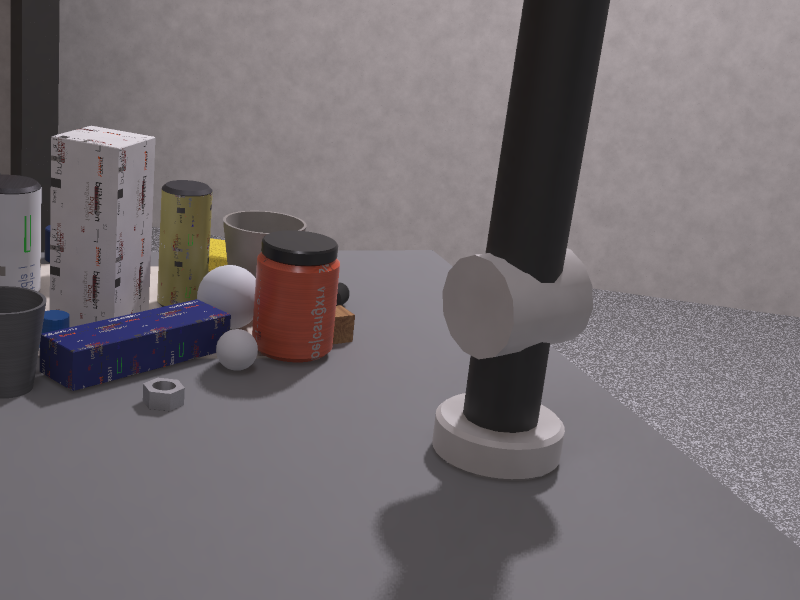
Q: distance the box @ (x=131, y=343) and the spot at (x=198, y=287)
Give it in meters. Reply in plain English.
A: Around 0.190 metres, point to point.
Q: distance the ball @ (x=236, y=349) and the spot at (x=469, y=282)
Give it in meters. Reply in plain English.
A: Around 0.272 metres, point to point.
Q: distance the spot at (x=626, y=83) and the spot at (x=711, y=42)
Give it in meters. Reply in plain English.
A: Around 0.304 metres, point to point.
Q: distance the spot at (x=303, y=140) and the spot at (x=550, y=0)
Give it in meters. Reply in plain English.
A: Around 3.410 metres, point to point.
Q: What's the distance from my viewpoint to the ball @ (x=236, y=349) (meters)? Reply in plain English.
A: That's 1.128 metres.
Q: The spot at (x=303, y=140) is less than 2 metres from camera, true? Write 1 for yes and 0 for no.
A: 0
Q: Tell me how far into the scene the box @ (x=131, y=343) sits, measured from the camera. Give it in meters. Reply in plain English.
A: Depth: 1.094 metres.
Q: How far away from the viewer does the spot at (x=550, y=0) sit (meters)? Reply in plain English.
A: I'd estimate 0.882 metres.
